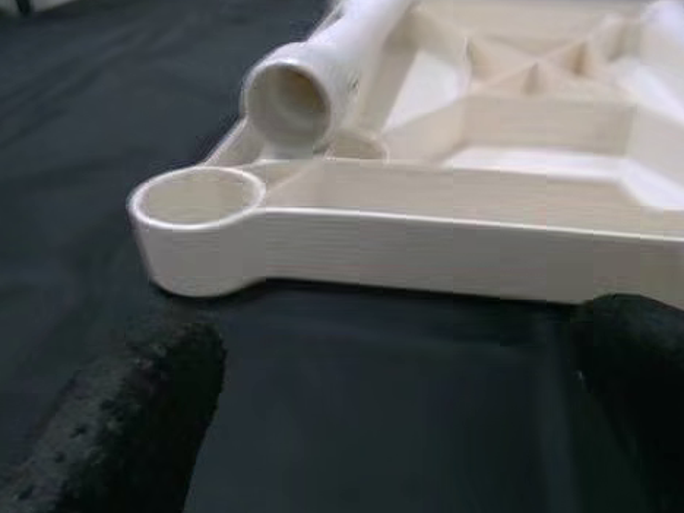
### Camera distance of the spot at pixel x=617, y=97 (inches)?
15.4 inches

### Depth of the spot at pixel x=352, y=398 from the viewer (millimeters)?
200 millimeters

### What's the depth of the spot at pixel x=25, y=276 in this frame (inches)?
9.9 inches

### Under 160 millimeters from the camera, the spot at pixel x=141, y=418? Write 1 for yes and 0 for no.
1

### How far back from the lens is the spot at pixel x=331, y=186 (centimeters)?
27.5 centimeters

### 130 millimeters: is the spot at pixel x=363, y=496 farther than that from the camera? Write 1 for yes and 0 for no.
1

